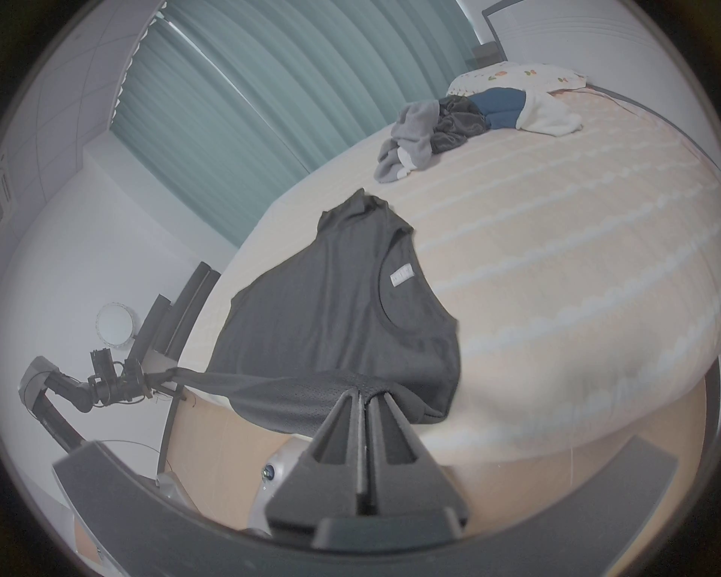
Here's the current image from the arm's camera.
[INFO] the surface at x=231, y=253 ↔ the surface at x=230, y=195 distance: 89.8 cm
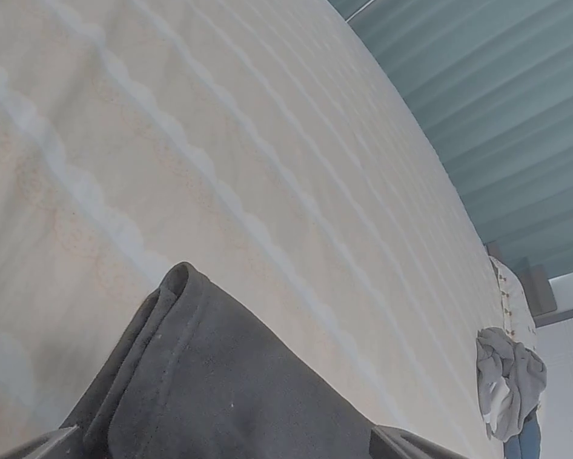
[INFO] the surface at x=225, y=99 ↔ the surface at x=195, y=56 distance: 4.8 cm
